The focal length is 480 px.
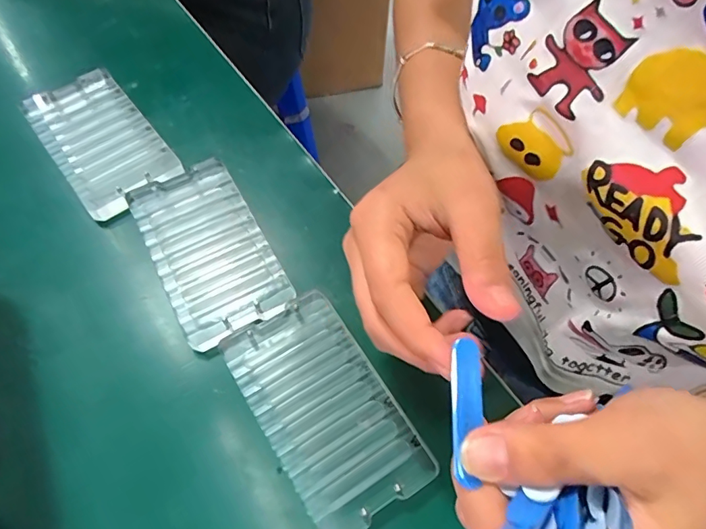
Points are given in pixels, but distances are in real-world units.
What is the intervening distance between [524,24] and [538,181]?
6.9 cm

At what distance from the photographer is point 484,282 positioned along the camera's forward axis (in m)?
0.18

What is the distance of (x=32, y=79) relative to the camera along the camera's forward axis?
377mm

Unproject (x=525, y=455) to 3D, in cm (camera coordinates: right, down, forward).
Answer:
(5.2, 5.7, 14.5)

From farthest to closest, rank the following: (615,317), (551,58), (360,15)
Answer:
(360,15)
(615,317)
(551,58)

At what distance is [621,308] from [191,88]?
0.34 meters

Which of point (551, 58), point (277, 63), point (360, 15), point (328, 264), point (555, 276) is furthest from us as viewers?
point (360, 15)

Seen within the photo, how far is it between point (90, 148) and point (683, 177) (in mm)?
353

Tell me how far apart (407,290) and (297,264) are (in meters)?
0.13

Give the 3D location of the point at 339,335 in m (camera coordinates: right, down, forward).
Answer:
(-0.008, 0.040, 0.276)

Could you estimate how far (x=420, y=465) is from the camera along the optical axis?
24.5cm

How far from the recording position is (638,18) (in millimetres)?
173

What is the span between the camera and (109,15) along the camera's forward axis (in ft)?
1.41

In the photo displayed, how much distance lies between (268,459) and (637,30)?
251 mm

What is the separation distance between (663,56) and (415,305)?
0.12 m

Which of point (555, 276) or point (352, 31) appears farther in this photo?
point (352, 31)

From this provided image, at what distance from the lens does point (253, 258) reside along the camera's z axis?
0.30 m

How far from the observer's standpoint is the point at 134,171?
0.33 m

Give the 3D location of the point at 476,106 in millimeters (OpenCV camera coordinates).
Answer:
(60, -77, 236)

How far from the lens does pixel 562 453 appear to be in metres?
0.14

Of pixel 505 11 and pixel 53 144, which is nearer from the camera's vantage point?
pixel 505 11

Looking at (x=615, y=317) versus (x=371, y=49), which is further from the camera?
(x=371, y=49)

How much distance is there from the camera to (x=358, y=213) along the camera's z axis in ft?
0.69
